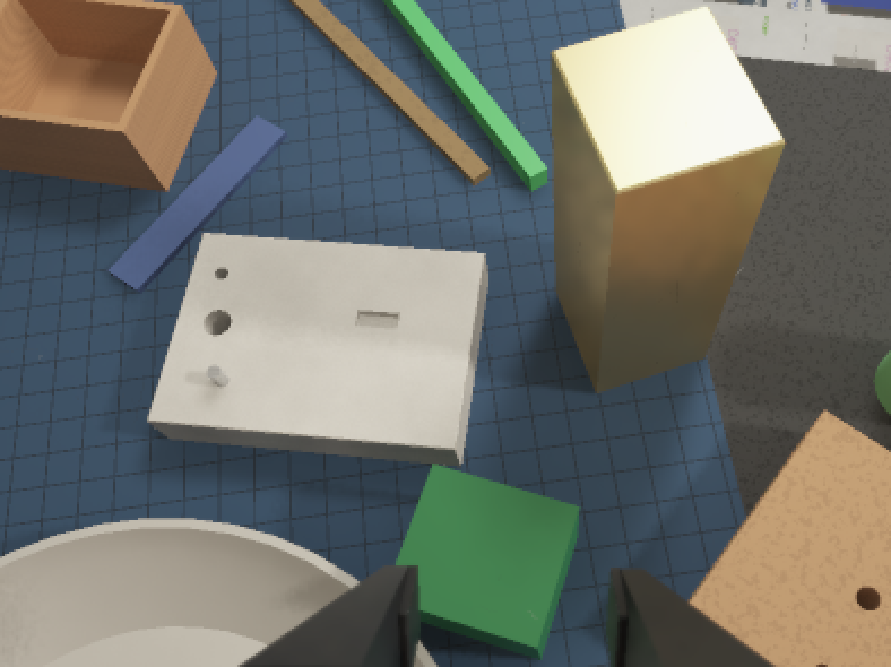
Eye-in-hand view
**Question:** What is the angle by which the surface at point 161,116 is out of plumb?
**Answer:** 0°

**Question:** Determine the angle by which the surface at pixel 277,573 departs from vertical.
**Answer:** 50°

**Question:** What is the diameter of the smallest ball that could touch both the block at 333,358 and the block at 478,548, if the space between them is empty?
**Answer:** 0.5 inches

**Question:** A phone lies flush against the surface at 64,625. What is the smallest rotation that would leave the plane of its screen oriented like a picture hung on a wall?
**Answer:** 55°

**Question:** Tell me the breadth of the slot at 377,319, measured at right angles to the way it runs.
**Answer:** 0.3 inches

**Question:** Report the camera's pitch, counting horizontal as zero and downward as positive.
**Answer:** 62°

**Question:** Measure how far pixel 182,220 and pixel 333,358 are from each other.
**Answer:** 4.6 inches

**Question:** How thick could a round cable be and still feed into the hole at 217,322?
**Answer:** 0.5 inches

